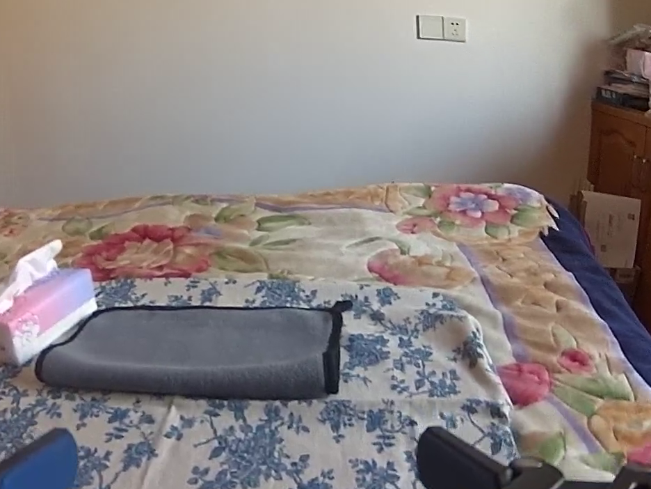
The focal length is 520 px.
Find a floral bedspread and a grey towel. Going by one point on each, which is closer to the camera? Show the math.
Floral bedspread: at (583, 411), depth ~ 43.2 cm
Grey towel: at (189, 351), depth ~ 52.5 cm
Comparison: 43.2 < 52.5
Closer to the camera: floral bedspread
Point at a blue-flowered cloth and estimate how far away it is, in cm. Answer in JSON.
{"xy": [189, 486], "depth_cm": 36.3}
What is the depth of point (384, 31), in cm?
149.1
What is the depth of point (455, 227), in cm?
88.8
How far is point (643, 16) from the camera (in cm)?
122.1
